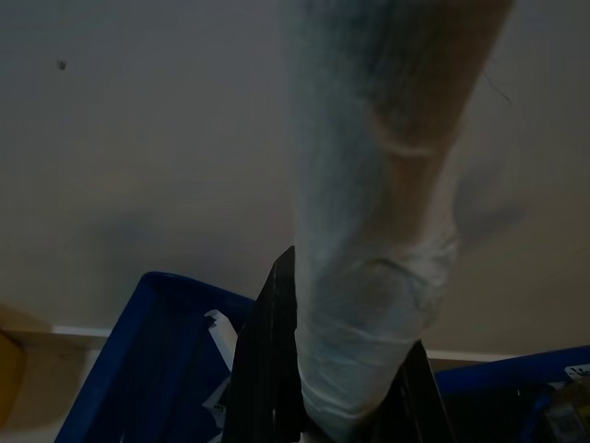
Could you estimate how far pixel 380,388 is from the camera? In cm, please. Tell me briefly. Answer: Measured from the camera, pixel 380,388 is 6.1 centimetres away.
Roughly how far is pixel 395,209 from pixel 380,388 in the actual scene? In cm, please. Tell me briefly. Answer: From pixel 395,209 to pixel 380,388 it is 3.0 centimetres.
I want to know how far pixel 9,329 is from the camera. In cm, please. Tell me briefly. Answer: The camera is separated from pixel 9,329 by 77.4 centimetres.
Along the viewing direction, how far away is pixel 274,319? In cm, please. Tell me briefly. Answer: Pixel 274,319 appears at a camera distance of 7.1 centimetres.
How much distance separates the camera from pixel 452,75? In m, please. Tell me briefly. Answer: The distance from the camera to pixel 452,75 is 0.043 metres.
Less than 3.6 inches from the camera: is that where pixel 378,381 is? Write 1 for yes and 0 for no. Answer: 1
